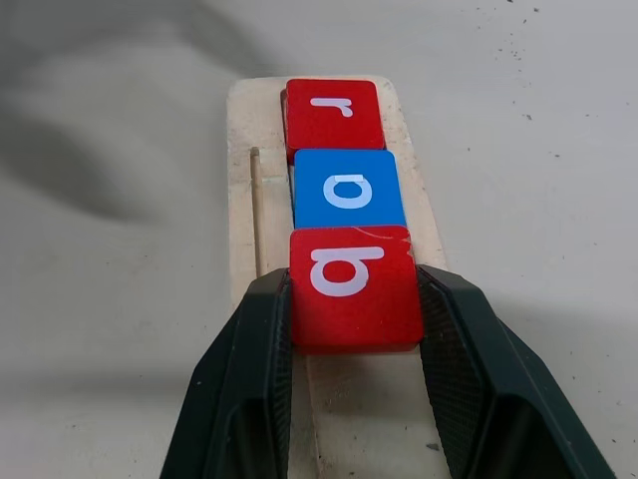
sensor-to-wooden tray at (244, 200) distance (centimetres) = 10.9
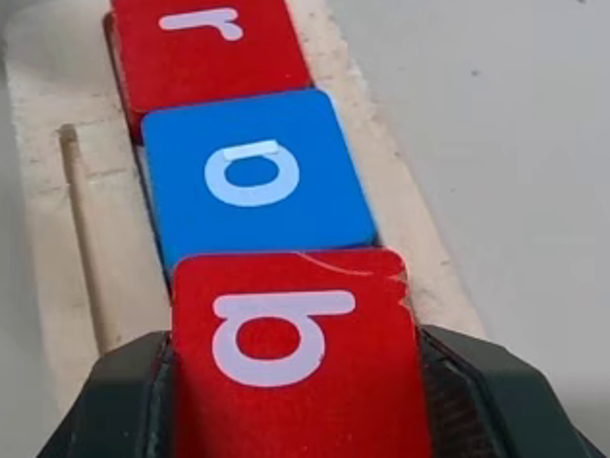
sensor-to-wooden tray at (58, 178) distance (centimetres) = 11.4
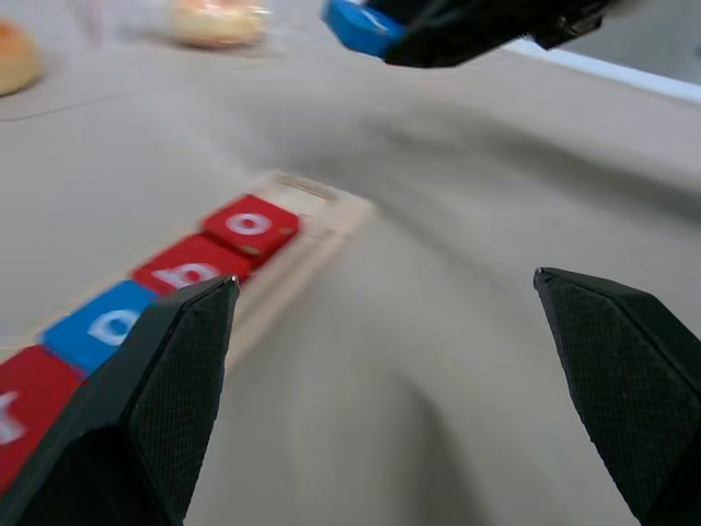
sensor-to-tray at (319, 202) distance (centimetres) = 22.9
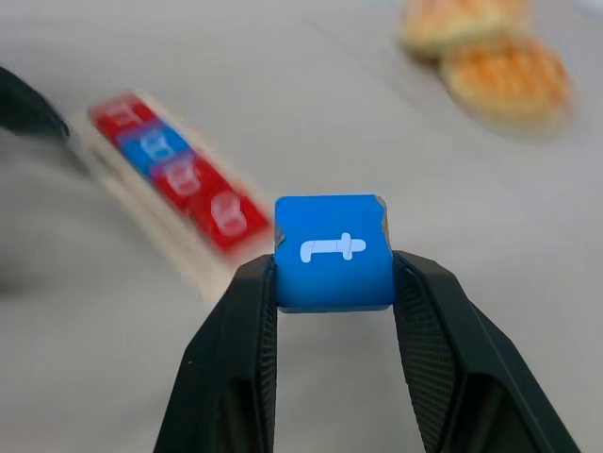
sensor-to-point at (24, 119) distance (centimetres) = 17.2
